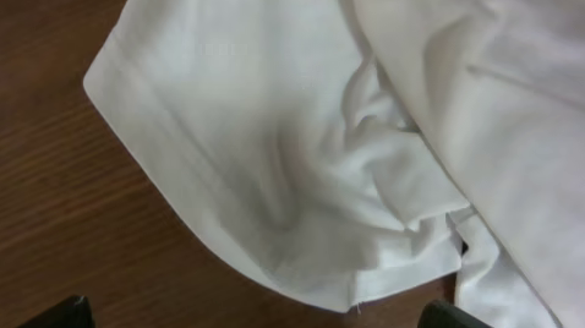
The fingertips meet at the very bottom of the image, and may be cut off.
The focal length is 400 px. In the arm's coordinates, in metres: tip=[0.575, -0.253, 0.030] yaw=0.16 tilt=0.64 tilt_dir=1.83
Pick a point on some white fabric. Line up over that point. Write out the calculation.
White fabric: at (274, 55)
Where the gripper would land: (263, 302)
Gap right in the picture ≈ 0.004 m
Gap up in the picture ≈ 0.082 m
Picture right, in the arm's axes = (cos(yaw), sin(yaw)) = (cos(0.16), sin(0.16)) = (0.987, 0.159)
Picture up, in the arm's axes = (-sin(yaw), cos(yaw)) = (-0.159, 0.987)
Move = gap right · picture right + gap up · picture up = 0.004 · (0.987, 0.159) + 0.082 · (-0.159, 0.987) = (-0.009, 0.082) m
Target = tip + move = (0.575, -0.253) + (-0.009, 0.082) = (0.566, -0.171) m
Distance to move = √((-0.009)² + 0.082²) = 0.082 m
Lined up to begin with (within 0.02 m)? 0.082 ≥ 0.02, so no
